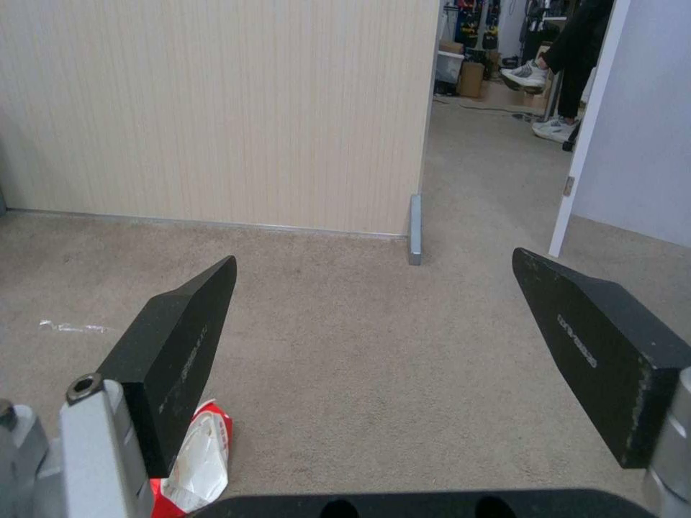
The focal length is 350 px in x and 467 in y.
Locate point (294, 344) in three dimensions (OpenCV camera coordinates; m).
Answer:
(-0.110, 0.137, 0.740)

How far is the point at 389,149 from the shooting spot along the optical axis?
40.24 inches

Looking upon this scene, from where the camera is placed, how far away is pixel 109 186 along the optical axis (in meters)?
1.077

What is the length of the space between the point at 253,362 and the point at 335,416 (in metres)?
0.189

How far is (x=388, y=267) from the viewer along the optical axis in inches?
39.55

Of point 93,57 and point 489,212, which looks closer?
point 93,57

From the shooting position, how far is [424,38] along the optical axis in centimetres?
89.0

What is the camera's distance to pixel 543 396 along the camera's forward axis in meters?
0.683

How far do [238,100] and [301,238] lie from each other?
13.71 inches

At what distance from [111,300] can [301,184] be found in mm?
544

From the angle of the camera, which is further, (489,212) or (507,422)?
(489,212)

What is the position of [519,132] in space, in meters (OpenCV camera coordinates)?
(1.193, -0.655, 2.417)

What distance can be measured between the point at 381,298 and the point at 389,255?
7.55 inches

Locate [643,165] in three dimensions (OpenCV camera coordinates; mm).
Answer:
(980, -230, 1146)

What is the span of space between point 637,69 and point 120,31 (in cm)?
145.1

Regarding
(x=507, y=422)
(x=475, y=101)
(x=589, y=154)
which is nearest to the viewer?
(x=507, y=422)

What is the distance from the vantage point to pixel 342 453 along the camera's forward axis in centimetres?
55.8

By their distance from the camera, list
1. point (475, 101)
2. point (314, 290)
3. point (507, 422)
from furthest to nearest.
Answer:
point (475, 101) → point (314, 290) → point (507, 422)

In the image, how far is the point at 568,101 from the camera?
2270 mm

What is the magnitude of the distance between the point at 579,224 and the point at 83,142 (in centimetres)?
168.3

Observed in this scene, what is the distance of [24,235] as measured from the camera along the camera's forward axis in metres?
0.980

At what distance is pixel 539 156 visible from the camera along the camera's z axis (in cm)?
202.0
